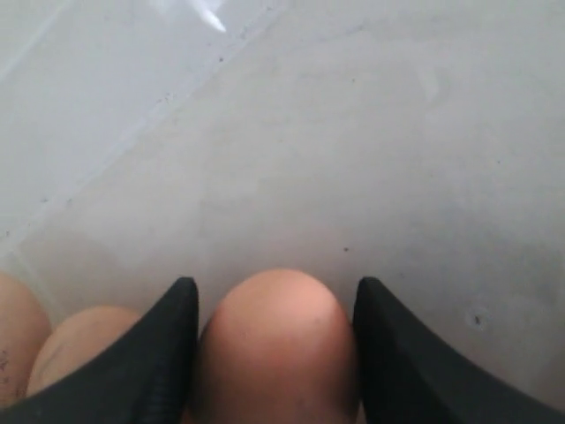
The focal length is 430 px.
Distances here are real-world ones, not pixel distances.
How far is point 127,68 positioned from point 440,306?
0.385ft

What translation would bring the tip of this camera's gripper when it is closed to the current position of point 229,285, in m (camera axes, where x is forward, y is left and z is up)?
(0.019, 0.016, 0.003)

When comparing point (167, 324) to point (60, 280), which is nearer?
point (167, 324)

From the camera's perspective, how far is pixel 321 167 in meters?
0.13

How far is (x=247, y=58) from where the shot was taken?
0.415ft

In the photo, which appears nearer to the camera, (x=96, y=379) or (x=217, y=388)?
(x=96, y=379)

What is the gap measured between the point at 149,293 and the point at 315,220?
0.207 feet

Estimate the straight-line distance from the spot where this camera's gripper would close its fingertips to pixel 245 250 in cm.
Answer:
2.4

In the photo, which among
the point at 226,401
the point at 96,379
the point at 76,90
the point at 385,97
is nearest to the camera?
the point at 96,379

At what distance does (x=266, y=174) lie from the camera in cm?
13.0

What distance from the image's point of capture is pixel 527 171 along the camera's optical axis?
0.369 feet

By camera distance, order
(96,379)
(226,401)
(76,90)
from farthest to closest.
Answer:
(76,90), (226,401), (96,379)

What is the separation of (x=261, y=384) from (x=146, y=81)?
9.5 cm

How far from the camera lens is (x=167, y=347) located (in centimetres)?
8.7

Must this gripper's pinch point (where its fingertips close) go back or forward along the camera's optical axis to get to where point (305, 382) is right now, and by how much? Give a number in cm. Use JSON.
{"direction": "back", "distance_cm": 2.9}

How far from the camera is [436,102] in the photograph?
115 millimetres

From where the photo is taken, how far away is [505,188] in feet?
0.38

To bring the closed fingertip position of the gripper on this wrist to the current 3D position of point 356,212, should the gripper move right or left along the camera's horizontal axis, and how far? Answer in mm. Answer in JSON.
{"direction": "right", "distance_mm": 22}

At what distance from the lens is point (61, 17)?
5.50 inches

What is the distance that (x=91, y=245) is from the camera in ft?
0.49

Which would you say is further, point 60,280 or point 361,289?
point 60,280

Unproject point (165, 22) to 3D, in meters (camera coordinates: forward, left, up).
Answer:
(0.131, 0.035, 0.051)

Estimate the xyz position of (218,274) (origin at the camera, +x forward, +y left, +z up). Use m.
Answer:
(0.139, 0.020, -0.026)

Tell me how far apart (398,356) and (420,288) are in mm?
43

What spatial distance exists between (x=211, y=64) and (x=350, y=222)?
62mm

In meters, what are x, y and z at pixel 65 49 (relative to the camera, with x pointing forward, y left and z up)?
(0.141, 0.069, 0.047)
